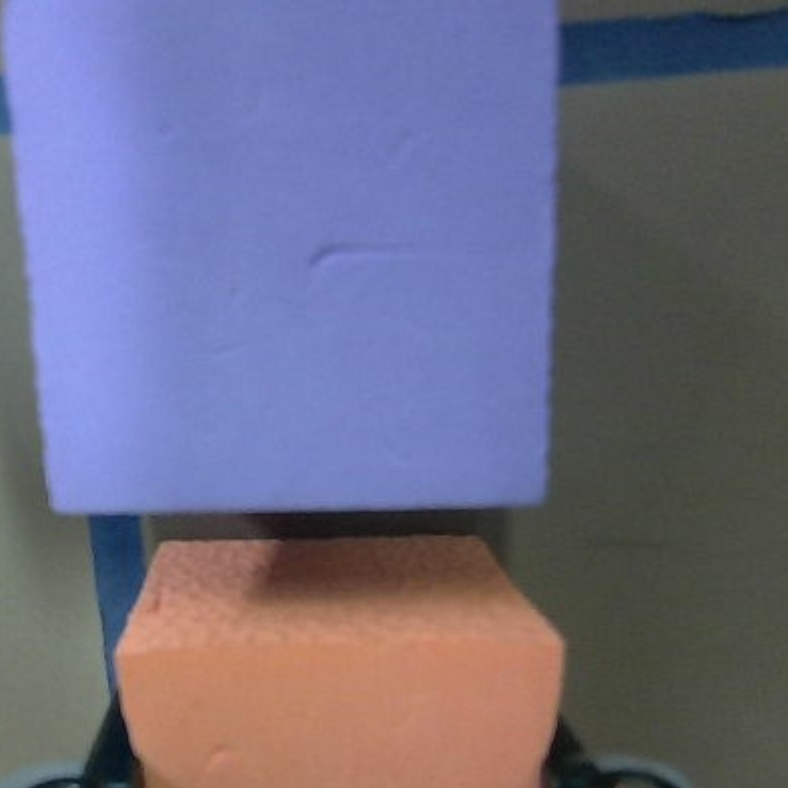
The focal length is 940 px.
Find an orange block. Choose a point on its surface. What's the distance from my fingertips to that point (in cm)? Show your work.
Where the fingertips would meet: pixel (326, 706), depth ≈ 15.9 cm
Orange block: pixel (343, 762), depth ≈ 12.2 cm
Ahead = object depth − fingertip depth = 12.2 − 15.9 = -3.7 cm
Right of the fingertips ≈ 0.0 cm
Down from the fingertips ≈ -0.1 cm
Straight-line distance = √(ahead² + right² + down²) = √((-3.7)² + 0.0² + (-0.1)²) = 3.7 cm
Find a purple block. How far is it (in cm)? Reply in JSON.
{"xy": [283, 241], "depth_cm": 10.4}
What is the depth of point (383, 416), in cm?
10.8
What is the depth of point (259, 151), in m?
0.102
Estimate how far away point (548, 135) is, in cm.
10.1
